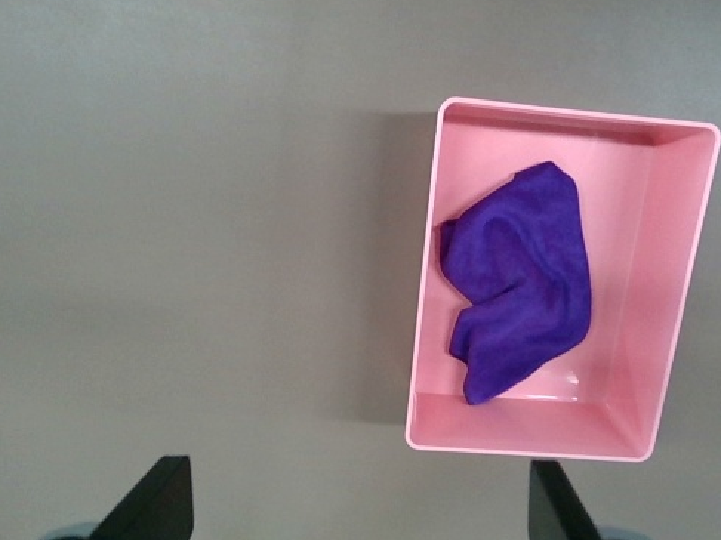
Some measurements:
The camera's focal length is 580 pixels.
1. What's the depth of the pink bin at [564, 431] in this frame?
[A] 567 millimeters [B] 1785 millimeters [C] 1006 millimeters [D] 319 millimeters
A
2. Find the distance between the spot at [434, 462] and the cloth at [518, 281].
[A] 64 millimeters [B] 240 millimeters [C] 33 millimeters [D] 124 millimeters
B
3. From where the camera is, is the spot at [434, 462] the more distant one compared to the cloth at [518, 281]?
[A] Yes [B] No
A
